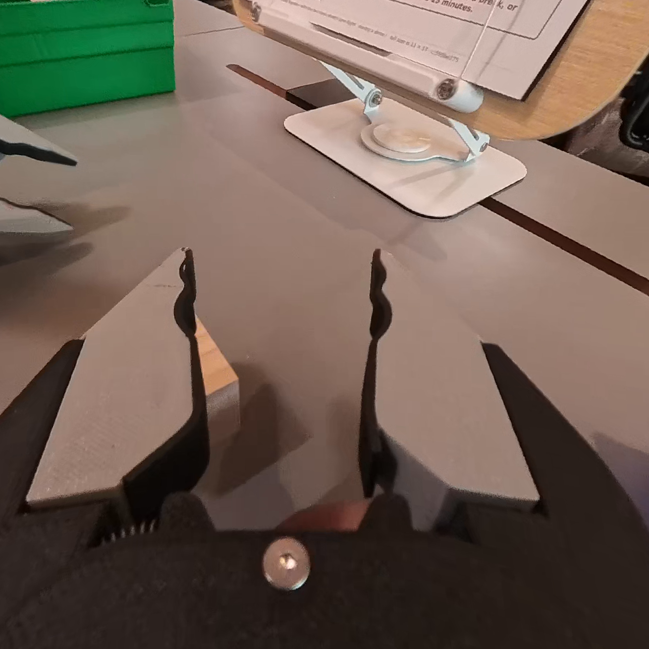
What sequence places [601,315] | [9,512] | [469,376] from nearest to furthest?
[9,512], [469,376], [601,315]

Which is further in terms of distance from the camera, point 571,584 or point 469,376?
point 469,376

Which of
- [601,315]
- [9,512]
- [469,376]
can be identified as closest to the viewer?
[9,512]

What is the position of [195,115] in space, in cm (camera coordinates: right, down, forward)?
(-14.9, -24.2, 42.4)

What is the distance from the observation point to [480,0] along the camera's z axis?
9.09 inches

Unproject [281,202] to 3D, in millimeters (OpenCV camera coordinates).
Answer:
(-39, -108, 336)

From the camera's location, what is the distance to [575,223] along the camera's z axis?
0.368 metres

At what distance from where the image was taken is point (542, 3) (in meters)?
0.216

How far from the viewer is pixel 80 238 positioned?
0.907ft

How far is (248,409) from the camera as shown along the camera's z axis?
0.215 meters

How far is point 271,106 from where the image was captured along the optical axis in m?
0.459

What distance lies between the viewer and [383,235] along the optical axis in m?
0.325

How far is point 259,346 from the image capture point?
9.49 inches

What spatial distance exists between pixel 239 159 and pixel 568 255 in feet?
0.985

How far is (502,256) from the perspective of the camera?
327 mm

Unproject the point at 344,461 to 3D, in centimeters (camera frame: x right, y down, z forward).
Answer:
(0.8, 6.6, 20.6)

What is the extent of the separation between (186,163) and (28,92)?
0.195 m

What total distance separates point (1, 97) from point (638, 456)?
1.923 ft

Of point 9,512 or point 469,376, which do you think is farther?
point 469,376

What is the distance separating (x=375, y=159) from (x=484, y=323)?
21.1cm

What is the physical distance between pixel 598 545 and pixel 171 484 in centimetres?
6.5

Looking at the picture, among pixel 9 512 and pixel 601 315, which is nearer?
pixel 9 512

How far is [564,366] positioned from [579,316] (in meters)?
0.052
